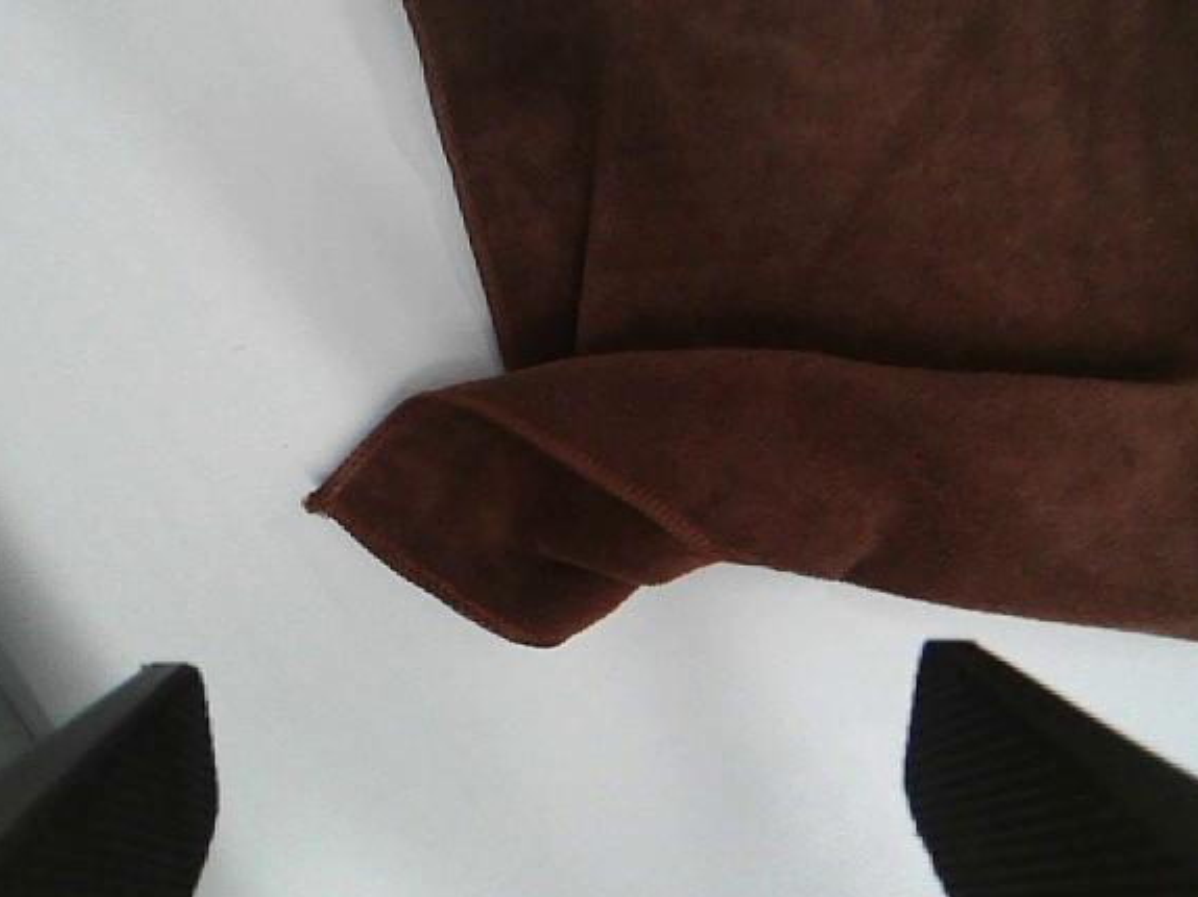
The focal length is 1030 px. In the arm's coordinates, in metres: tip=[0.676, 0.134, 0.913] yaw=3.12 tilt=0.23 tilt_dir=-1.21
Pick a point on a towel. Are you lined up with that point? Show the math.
Towel: at (574, 520)
Where the gripper would land: (591, 486)
Gap right in the image ≈ -0.005 m
Gap up in the image ≈ -0.012 m
Image right, in the arm's axes = (cos(yaw), sin(yaw)) = (cos(3.12), sin(3.12)) = (-1.000, 0.022)
Image up, in the arm's axes = (-sin(yaw), cos(yaw)) = (-0.022, -1.000)
Move = gap right × image right + gap up × image up = -0.005 × (-1.000, 0.022) + (-0.012) × (-0.022, -1.000) = (0.005, 0.012) m
New position = tip + move = (0.676, 0.134) + (0.005, 0.012) = (0.681, 0.146) m
Length of the move = √(0.005² + 0.012²) = 0.013 m
Lined up (within 0.02 m)? 0.013 < 0.02, so yes
